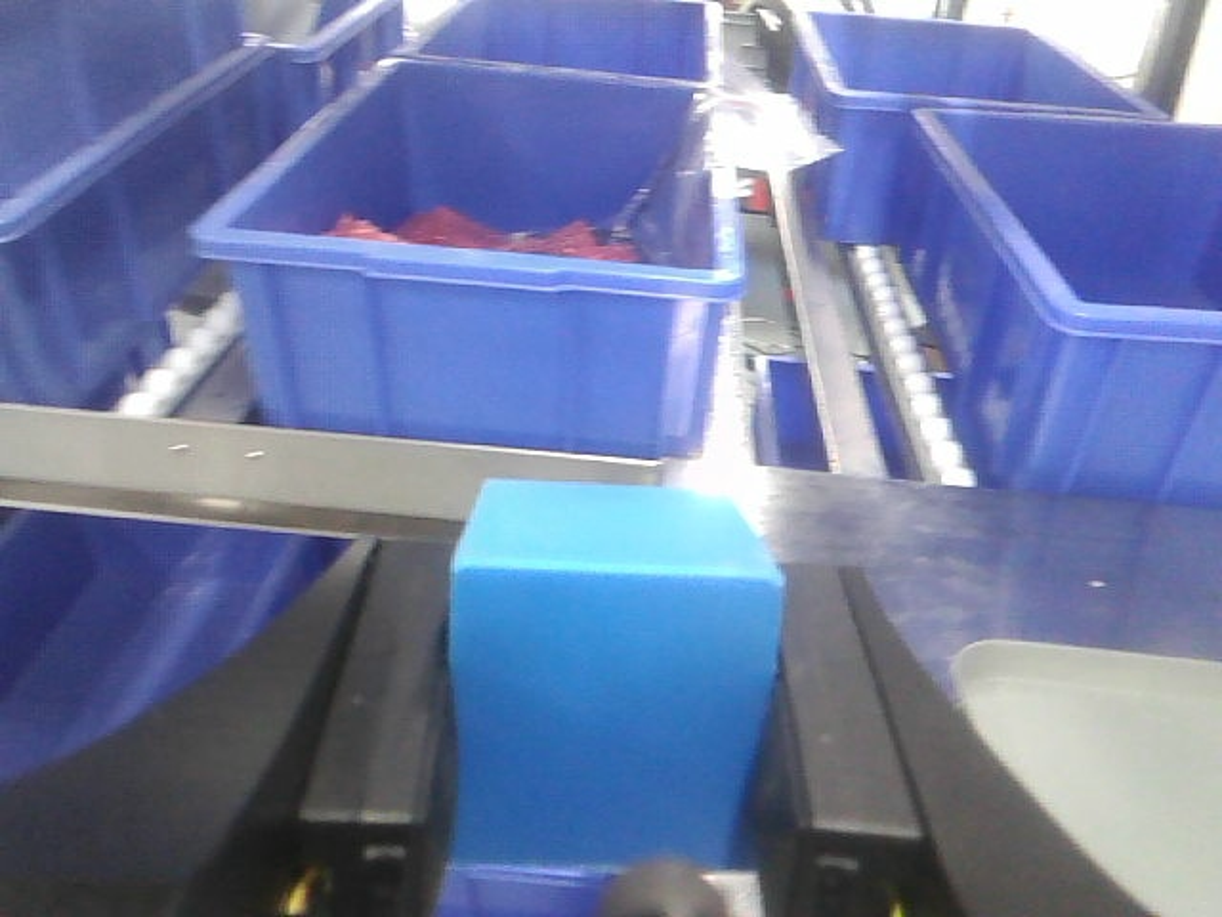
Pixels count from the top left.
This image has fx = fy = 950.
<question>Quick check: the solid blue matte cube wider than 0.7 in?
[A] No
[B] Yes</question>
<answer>B</answer>
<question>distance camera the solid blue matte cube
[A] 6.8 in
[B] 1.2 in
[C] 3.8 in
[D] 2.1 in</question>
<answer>C</answer>
